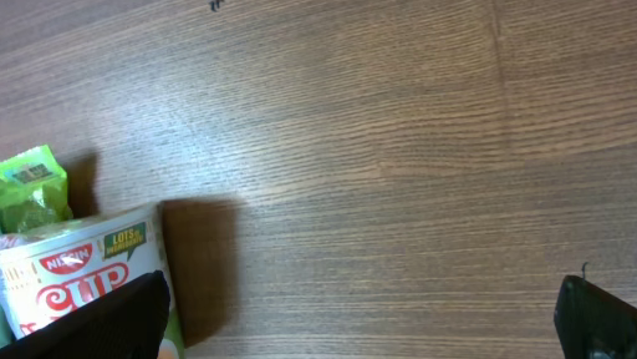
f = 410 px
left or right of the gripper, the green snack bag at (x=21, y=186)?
left
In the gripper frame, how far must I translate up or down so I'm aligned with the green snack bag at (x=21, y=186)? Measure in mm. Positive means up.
-68
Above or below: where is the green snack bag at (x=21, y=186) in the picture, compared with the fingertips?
above
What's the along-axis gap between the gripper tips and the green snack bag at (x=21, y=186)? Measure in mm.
164
